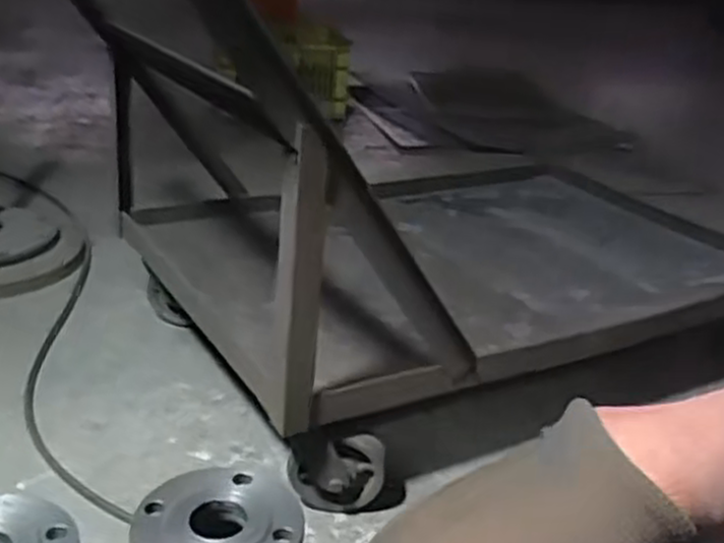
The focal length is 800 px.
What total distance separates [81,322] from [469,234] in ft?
2.759

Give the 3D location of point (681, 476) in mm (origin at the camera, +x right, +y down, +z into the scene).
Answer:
(107, 69, 262)

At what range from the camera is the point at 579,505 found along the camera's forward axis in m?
0.257

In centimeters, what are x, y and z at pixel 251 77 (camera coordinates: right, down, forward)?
(-10.7, -18.8, 78.9)

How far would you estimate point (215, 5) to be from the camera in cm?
72.4

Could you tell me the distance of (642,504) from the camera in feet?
0.838

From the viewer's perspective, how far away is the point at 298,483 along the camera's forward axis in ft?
3.727

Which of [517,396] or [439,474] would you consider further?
[517,396]

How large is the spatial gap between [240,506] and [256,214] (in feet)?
3.316

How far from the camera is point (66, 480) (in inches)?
45.22

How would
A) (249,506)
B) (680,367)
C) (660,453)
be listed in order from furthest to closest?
1. (680,367)
2. (249,506)
3. (660,453)

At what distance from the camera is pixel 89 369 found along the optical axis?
145.8 cm

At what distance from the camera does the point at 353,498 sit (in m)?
1.137

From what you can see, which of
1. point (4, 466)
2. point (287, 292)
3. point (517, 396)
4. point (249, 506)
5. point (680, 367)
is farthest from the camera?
point (680, 367)

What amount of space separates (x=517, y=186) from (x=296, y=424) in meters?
1.293

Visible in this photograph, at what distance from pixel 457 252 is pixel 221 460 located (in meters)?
0.690

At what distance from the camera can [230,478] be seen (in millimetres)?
776

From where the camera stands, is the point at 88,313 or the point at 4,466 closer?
the point at 4,466

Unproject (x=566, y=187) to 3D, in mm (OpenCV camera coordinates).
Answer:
(551, -223, 2145)

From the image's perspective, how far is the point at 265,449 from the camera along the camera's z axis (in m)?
1.249

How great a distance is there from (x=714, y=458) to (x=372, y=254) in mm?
721

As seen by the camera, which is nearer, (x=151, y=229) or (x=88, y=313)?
(x=151, y=229)

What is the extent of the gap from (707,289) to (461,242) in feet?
1.727
